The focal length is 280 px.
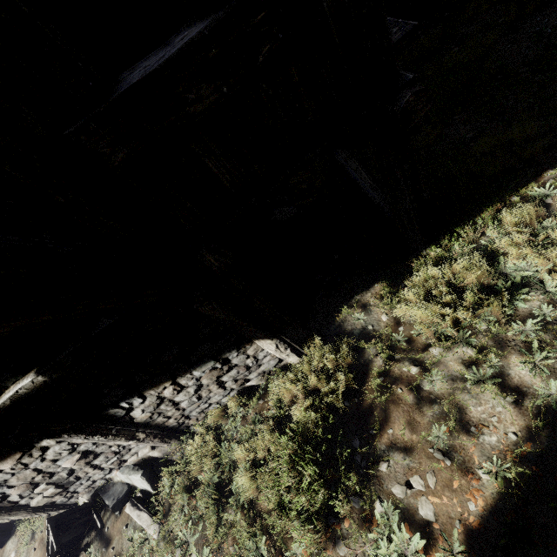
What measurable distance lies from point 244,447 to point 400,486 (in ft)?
6.13

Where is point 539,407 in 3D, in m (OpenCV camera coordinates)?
(2.20, 1.09, 2.35)

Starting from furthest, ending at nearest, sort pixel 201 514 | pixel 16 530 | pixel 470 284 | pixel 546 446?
pixel 16 530, pixel 201 514, pixel 470 284, pixel 546 446

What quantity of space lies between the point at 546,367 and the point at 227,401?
12.4 feet

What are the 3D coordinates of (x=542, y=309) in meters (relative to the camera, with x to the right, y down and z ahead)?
(2.54, 0.30, 2.68)

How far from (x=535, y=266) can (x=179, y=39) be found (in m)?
3.62

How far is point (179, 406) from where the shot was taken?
3807mm

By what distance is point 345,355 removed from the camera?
11.6 ft

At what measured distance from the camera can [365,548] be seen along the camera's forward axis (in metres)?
2.49

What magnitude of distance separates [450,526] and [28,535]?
7268mm

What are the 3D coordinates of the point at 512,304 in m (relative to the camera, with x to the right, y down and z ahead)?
(2.43, 0.27, 2.90)

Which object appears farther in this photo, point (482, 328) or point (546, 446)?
point (482, 328)

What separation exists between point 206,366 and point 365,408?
74.9 inches

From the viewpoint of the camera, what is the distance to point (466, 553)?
2.12 m

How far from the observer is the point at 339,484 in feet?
9.30

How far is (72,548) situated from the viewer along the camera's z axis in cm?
444

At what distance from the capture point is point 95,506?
448cm

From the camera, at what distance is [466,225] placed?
351cm

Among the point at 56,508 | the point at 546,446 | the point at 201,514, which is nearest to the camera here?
the point at 546,446

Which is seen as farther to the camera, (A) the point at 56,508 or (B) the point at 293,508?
(A) the point at 56,508

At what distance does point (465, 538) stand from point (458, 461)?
517 mm

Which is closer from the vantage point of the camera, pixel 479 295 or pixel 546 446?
pixel 546 446

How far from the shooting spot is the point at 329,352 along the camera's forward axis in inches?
144
